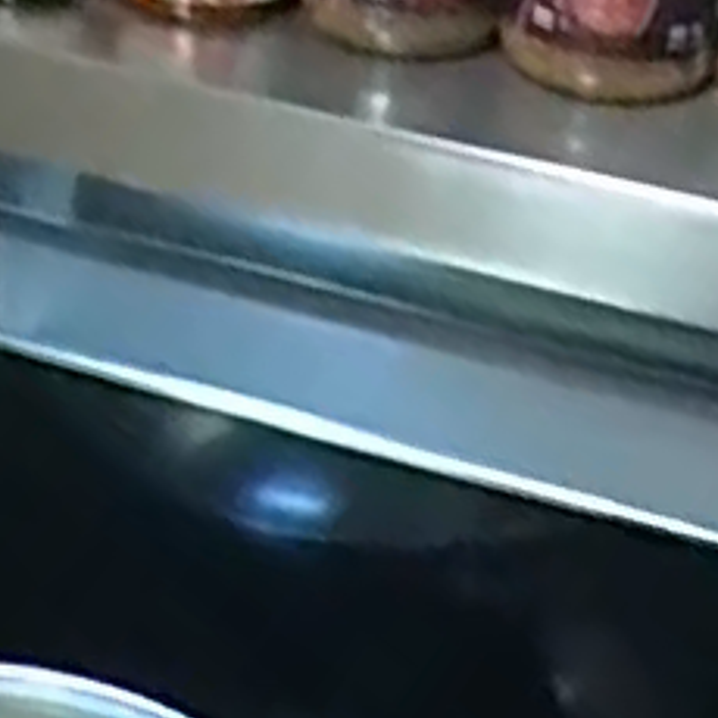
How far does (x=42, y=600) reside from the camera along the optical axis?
889 mm

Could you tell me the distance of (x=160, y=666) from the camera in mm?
926

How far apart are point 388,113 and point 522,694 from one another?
1.454 ft

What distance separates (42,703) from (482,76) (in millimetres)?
325

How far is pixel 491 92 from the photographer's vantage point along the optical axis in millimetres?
585

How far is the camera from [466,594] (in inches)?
35.87

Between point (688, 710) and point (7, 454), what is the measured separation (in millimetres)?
361

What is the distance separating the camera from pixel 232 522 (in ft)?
2.95

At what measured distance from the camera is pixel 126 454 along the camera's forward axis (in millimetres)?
871

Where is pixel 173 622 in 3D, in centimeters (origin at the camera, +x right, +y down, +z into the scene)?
(-9.3, 13.2, 91.9)

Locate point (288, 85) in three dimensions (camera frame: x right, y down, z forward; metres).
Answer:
(-0.023, -0.088, 0.584)

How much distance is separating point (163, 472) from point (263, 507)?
2.02 inches

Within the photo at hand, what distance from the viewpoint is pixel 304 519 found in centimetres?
89.4

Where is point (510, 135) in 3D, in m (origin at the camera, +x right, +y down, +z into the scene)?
(0.050, -0.073, 0.592)

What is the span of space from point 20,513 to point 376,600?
7.27 inches

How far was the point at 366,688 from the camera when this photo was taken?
3.101 ft

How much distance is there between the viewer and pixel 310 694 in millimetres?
945

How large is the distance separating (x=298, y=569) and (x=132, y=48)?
1.304 ft
